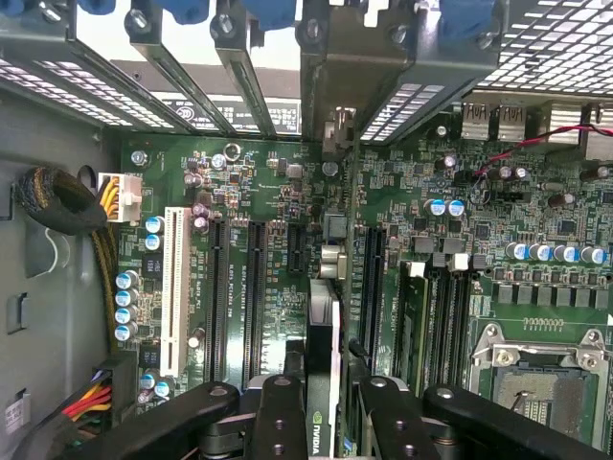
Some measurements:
Need depth of the spot at [88, 80] from the camera. Use cm. Leave out the unit. 11.8
From the camera, how far is the empty CPU socket @ [542, 383]? Use cm. Leave out the unit. 20.3
What's the range from the camera to the green motherboard @ [479, 191]? Use cm. Leave out the unit. 19.8
